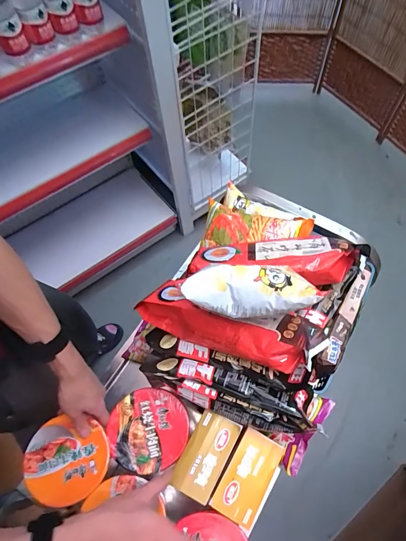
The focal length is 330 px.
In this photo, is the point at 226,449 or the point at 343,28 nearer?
the point at 226,449

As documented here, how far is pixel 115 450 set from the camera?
497 mm

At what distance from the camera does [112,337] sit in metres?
1.299

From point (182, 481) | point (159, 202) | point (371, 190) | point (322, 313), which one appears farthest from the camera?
point (371, 190)

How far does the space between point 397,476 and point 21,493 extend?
111.8 centimetres

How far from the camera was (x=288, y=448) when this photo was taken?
0.519 metres

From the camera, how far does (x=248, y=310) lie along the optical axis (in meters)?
0.406

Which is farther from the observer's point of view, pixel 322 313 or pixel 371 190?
pixel 371 190

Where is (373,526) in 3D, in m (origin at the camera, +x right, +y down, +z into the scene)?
(0.522, 0.785, 0.867)

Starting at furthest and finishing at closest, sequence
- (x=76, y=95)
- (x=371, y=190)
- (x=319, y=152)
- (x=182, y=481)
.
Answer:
(x=319, y=152), (x=371, y=190), (x=76, y=95), (x=182, y=481)

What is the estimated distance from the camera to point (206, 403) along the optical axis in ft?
1.538

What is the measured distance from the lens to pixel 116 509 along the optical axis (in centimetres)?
35.2

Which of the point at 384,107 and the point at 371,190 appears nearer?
the point at 384,107

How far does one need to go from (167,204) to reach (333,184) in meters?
1.041

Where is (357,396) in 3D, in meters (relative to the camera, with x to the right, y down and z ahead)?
(0.621, 0.512, 1.205)

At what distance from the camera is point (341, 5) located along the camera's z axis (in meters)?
1.623

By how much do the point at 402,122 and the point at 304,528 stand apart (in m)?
1.728

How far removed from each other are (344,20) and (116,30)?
4.229ft

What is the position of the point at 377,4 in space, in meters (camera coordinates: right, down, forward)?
(0.750, -1.109, 1.496)

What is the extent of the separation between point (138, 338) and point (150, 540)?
35.6 centimetres

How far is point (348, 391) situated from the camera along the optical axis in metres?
1.232

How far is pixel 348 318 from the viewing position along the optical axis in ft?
1.684

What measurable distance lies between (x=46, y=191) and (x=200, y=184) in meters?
0.581
